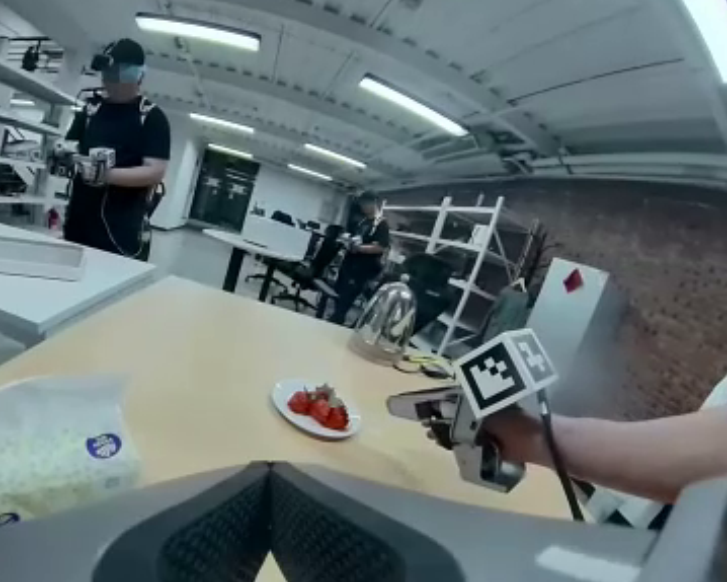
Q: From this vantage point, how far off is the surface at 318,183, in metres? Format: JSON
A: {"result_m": 5.18}
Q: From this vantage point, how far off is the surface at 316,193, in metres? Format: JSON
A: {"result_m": 5.21}
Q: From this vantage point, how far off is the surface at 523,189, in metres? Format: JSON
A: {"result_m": 3.69}
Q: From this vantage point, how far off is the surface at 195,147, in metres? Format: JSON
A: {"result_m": 4.50}
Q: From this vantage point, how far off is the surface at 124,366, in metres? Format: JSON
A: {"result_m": 0.35}
